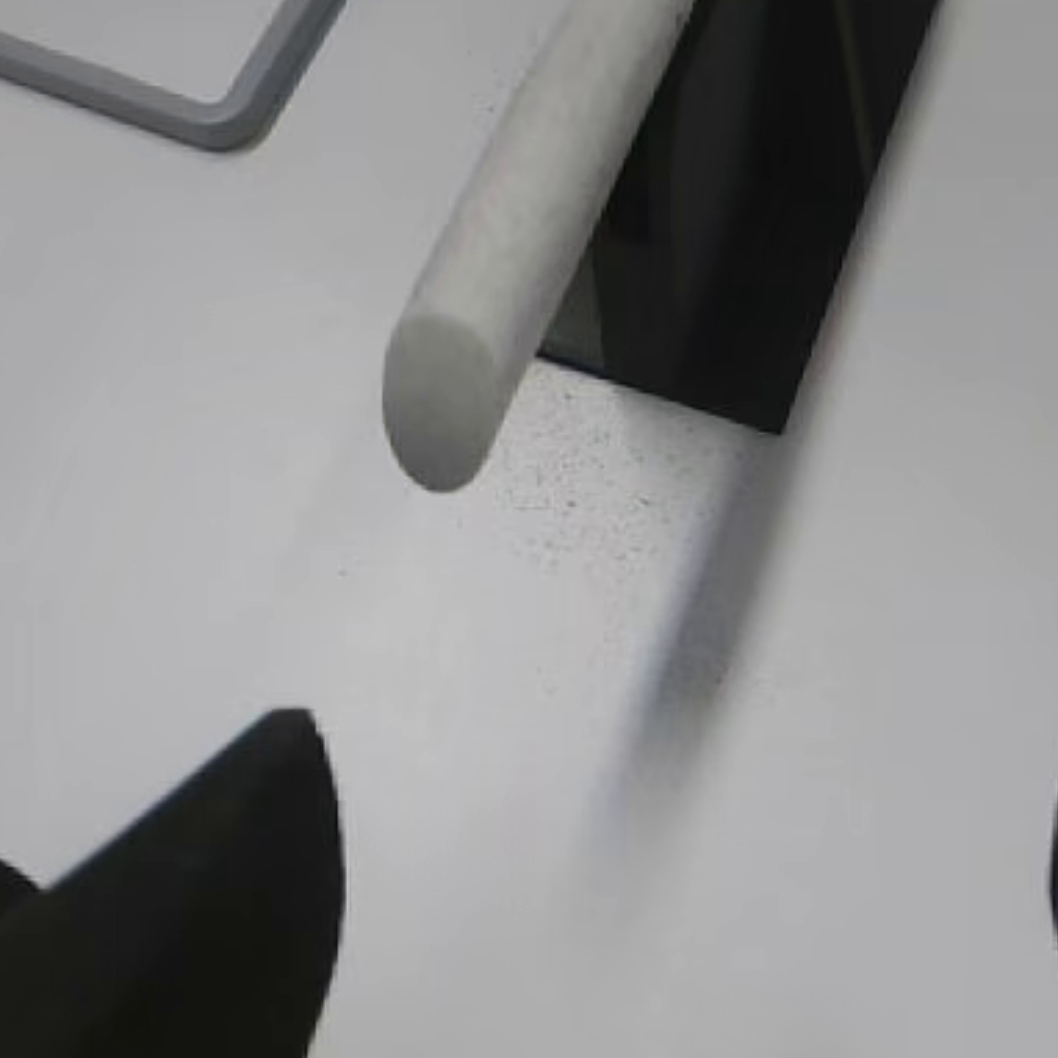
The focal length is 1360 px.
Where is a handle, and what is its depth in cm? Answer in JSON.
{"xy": [488, 289], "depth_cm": 19.8}
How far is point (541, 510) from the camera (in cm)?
34.4
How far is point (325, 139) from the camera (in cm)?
37.7
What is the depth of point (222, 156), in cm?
37.5
